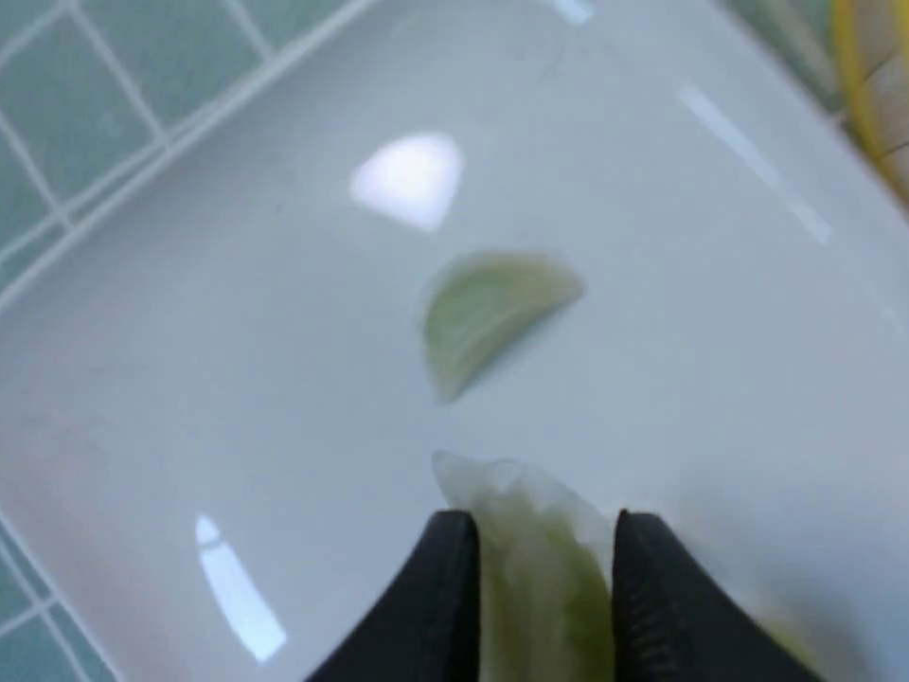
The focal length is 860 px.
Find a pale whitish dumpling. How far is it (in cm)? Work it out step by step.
Position in the image: (504, 287)
Edge pixels: (425, 353), (544, 256)
Size in the image = √((544 − 425)² + (353 − 256)²) = 154 px
True size ≈ 3.9 cm
Distance from the camera = focal length × true size ÷ size in the image = 860 × 3.9 ÷ 154 = 21.8 cm
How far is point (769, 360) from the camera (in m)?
0.207
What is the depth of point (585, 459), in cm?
21.7
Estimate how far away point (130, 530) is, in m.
0.237
